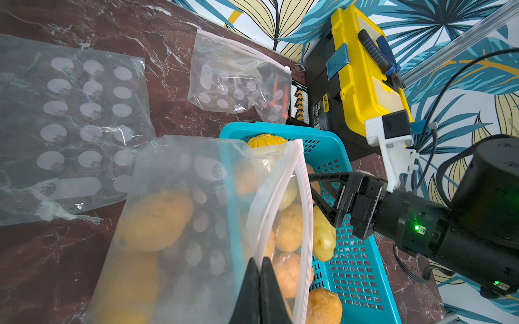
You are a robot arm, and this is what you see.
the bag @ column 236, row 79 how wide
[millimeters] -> 252mm
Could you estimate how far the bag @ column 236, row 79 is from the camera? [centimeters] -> 44.0cm
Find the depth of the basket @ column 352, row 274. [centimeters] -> 33.3cm
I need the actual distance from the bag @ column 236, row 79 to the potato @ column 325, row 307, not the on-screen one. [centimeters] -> 45.6cm
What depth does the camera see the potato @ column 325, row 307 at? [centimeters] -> 28.0cm
